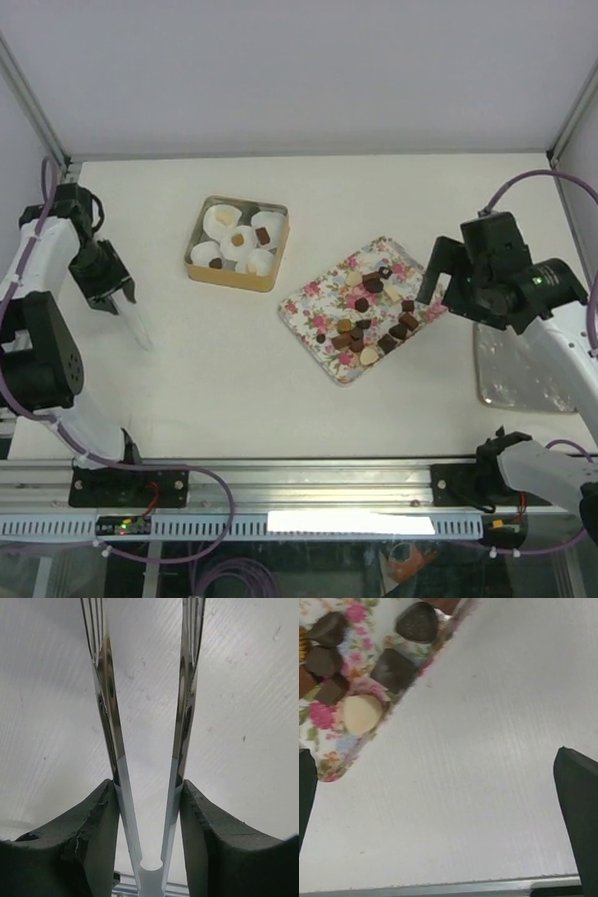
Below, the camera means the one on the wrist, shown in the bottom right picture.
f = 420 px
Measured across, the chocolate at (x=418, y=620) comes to 31mm.
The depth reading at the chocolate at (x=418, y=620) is 301mm.
